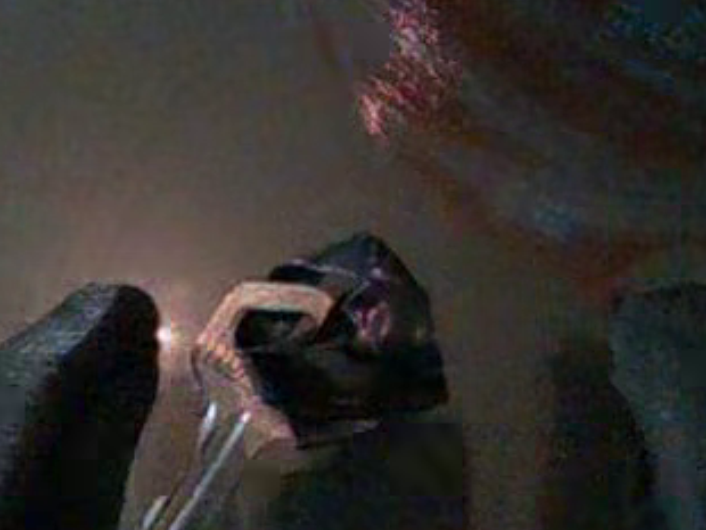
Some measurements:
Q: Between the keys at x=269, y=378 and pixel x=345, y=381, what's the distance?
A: 0.9cm
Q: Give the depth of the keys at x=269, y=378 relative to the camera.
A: 10.6cm
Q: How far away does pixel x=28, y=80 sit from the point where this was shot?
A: 19.0cm
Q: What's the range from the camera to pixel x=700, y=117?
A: 17.1cm
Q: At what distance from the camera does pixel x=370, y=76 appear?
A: 18.3cm
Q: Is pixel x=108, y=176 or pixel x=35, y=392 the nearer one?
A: Pixel x=35, y=392
